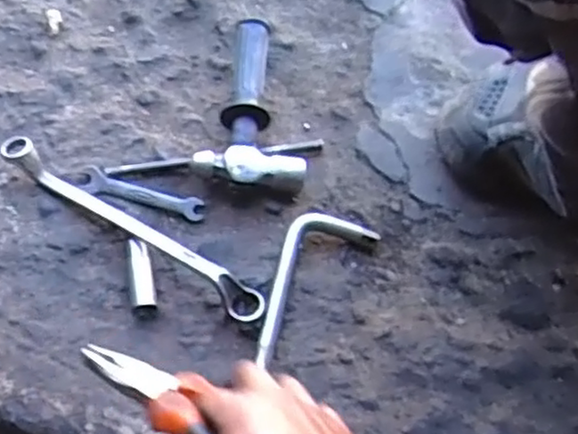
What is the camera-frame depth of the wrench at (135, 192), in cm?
65.7
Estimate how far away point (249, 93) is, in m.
0.670
